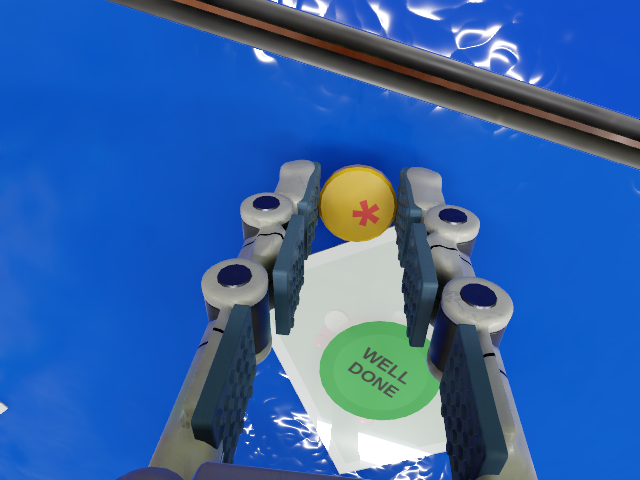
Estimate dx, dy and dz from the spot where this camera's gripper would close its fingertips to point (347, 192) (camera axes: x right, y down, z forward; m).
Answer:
(-0.002, -0.010, 0.012)

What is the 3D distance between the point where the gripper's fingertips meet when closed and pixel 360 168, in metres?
0.020

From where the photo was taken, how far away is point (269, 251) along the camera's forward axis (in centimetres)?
10.9

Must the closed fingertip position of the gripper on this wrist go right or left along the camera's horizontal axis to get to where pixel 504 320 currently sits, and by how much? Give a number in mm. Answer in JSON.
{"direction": "right", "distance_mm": 26}

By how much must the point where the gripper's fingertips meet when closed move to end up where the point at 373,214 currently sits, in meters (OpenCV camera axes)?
(0.007, -0.003, 0.014)

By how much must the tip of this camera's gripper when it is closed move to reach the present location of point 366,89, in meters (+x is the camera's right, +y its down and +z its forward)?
(0.009, -0.060, 0.052)

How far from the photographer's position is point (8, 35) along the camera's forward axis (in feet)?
0.647

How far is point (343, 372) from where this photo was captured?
0.242 m

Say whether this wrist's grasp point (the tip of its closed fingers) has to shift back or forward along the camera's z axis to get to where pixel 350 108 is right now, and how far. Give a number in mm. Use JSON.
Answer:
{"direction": "forward", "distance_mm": 56}

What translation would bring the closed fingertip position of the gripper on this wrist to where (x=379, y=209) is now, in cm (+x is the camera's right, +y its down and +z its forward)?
(0.9, -0.5, 1.3)

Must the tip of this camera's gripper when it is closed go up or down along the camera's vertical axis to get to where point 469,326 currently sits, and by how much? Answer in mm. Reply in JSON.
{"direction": "down", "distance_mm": 24}

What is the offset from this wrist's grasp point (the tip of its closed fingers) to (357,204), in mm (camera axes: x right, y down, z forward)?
(1, -6, 13)

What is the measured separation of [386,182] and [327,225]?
0.026 meters

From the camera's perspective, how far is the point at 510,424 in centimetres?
7.1

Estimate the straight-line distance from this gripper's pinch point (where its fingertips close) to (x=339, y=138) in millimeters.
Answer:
74

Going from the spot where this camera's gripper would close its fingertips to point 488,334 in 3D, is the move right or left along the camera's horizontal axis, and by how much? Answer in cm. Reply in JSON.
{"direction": "right", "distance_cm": 2.2}

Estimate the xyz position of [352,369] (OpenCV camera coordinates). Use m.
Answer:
(0.018, 0.072, 0.241)

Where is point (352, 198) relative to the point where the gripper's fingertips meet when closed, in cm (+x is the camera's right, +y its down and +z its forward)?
(0.0, -0.8, 1.3)

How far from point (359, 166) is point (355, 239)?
0.027 m

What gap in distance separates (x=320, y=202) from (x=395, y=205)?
0.026 metres
